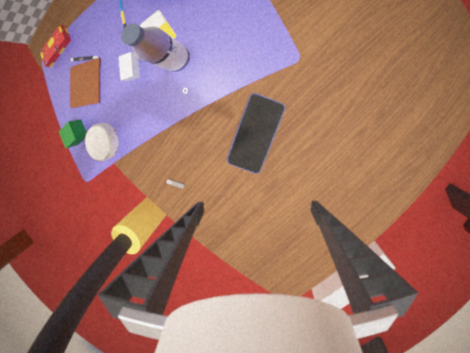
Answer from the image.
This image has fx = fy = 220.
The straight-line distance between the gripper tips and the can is 41.6 centimetres.
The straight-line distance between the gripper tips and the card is 43.7 centimetres.
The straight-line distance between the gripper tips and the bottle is 26.1 centimetres.
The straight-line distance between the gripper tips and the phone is 27.2 centimetres.
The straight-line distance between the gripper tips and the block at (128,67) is 39.3 centimetres.
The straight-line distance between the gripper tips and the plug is 33.0 centimetres.
